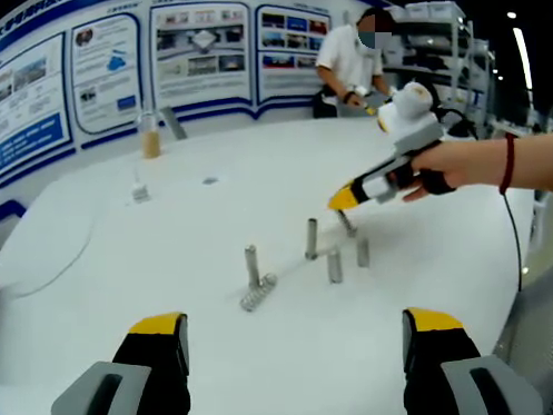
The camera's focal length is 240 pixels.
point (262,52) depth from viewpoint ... 200 cm
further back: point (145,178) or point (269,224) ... Point (145,178)
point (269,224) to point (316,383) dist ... 26 cm
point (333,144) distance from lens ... 81 cm
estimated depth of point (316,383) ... 16 cm
